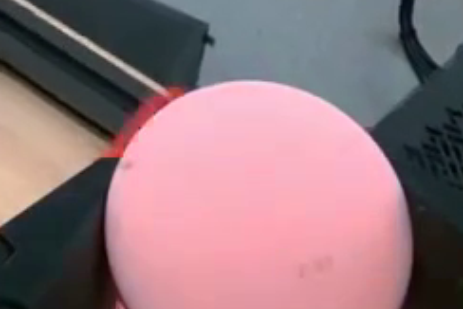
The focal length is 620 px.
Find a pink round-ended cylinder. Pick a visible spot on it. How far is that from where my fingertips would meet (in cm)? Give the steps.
Where the fingertips would meet: pixel (247, 180), depth ≈ 10.9 cm
Pink round-ended cylinder: pixel (259, 230), depth ≈ 8.5 cm
Forward = object depth - fingertip depth = 8.5 - 10.9 = -2.4 cm
Right of the fingertips ≈ -0.1 cm
Down from the fingertips ≈ 0.3 cm
Distance = √(forward² + right² + down²) = √((-2.4)² + (-0.1)² + 0.3²) = 2.4 cm
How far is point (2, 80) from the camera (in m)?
0.23
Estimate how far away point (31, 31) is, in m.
0.23
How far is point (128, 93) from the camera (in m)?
0.21
